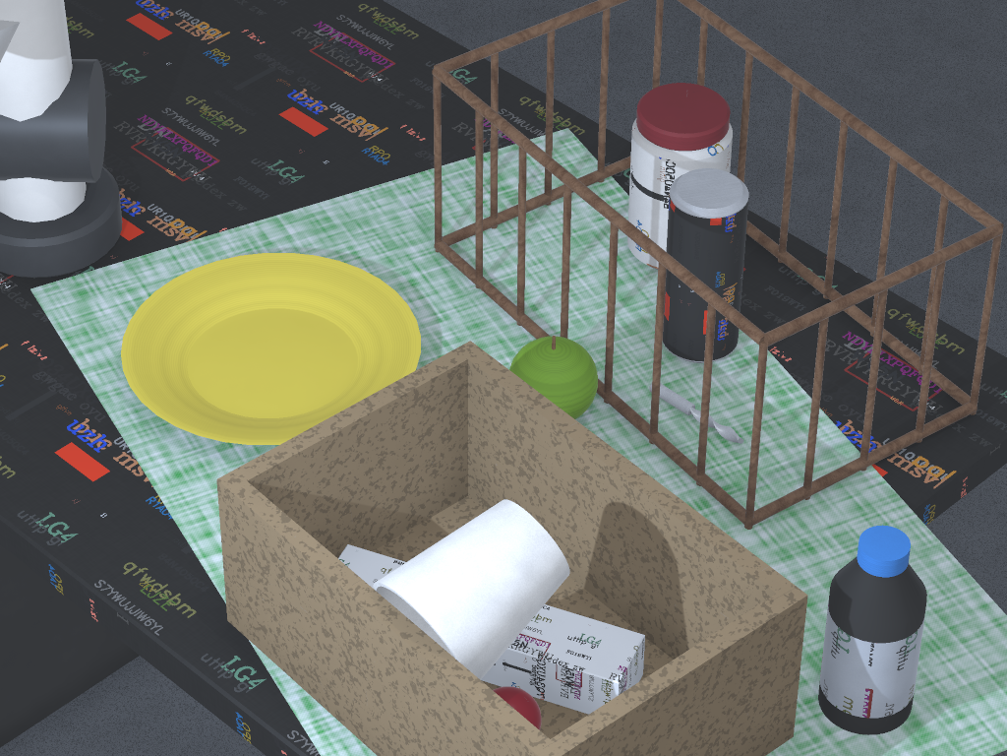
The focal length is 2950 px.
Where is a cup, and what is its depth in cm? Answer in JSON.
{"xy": [479, 584], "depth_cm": 166.9}
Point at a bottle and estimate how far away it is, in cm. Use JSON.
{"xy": [872, 636], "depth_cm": 172.7}
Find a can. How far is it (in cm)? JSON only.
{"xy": [707, 254], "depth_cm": 197.6}
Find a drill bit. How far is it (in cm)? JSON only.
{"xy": [691, 409], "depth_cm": 199.5}
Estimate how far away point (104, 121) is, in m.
2.121
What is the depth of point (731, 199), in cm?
196.4
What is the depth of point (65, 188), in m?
2.096
